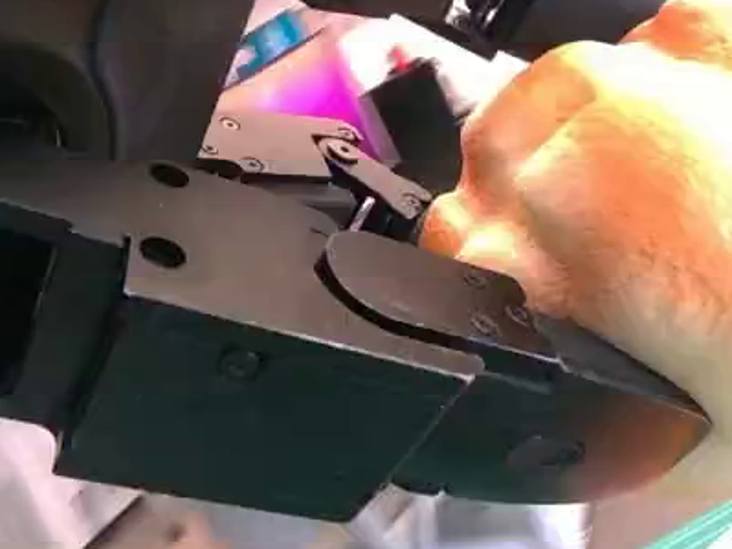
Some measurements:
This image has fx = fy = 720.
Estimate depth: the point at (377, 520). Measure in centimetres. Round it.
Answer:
101 centimetres
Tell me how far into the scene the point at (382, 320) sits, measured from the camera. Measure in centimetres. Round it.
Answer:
7 centimetres
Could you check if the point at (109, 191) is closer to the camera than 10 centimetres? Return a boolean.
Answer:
true
